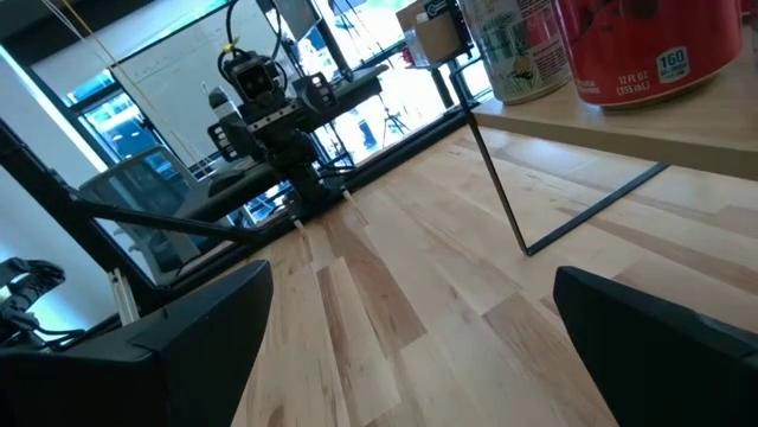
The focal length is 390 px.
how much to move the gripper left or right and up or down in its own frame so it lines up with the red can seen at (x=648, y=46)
Right by 10.1 cm and up by 6.6 cm

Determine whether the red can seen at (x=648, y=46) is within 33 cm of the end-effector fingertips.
Yes

